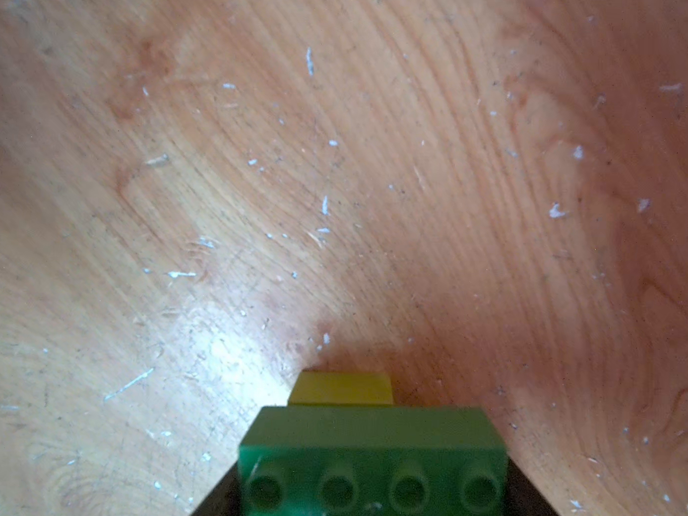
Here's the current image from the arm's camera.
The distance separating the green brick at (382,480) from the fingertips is 2.7 centimeters.
